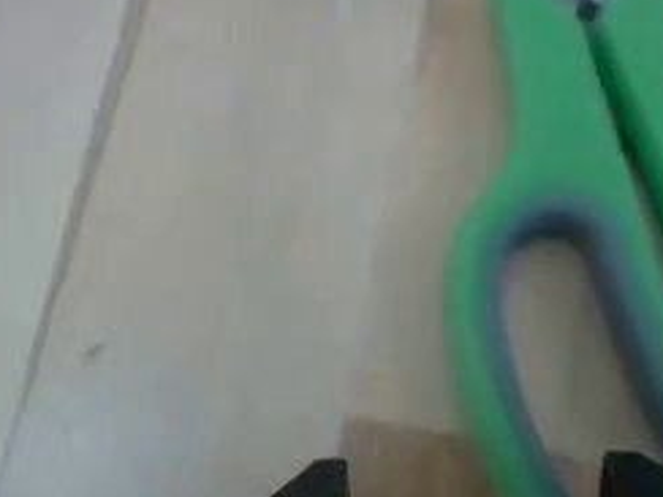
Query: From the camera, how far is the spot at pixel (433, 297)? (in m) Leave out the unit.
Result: 0.125
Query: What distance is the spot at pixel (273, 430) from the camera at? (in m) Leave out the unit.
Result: 0.120
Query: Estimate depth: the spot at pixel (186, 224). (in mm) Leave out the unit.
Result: 128
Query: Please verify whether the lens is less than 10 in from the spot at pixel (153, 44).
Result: yes
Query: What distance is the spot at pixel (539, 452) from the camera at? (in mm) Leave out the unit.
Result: 113
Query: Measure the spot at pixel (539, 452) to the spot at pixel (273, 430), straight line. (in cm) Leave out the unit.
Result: 3.6
